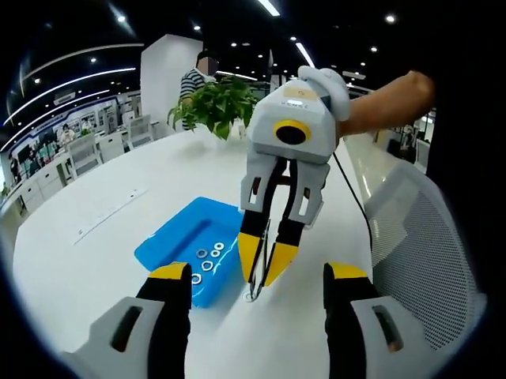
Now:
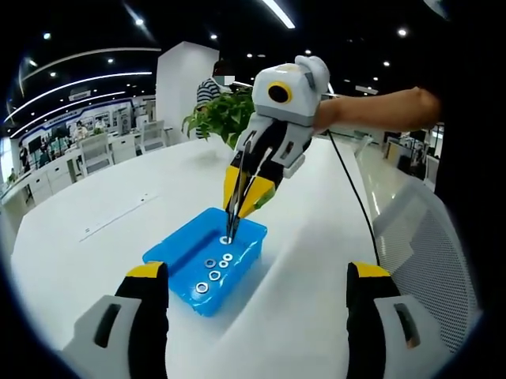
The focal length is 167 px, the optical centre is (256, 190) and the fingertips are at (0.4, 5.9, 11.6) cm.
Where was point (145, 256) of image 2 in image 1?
[137, 251]
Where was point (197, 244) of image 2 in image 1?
[187, 235]
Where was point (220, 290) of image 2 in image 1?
[214, 280]
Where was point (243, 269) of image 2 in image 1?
[235, 258]
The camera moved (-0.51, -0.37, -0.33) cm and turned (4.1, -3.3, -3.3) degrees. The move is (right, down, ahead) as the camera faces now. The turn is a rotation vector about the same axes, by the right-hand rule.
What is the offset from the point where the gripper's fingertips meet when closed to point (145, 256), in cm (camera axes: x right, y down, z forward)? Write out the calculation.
In image 1: (137, 251)
Lens distortion: too large to triangulate
Estimated depth ≈ 18.3 cm
Right of the camera ≈ -15.5 cm
Down from the camera ≈ 9.3 cm
Offset = (right, down, depth) - fingertips = (-15.5, 9.3, 18.3) - (0.4, 5.9, 11.6) = (-15.9, 3.4, 6.7) cm
Would closing now pinch that exact spot? no
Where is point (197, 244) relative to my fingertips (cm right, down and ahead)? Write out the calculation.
In image 1: (187, 235)
Lens distortion: small
Without the rotation = (187, 235) rotated by (-4.1, 3.3, 3.3) degrees = (194, 243)
Parallax in x = 194 - 197 = -3 px, too small to triangulate
Estimated depth ≈ 27.6 cm
Right of the camera ≈ -10.6 cm
Down from the camera ≈ 9.8 cm
Offset = (right, down, depth) - fingertips = (-10.6, 9.8, 27.6) - (0.4, 5.9, 11.6) = (-11.0, 3.9, 16.0) cm
Would closing now pinch that exact spot? no
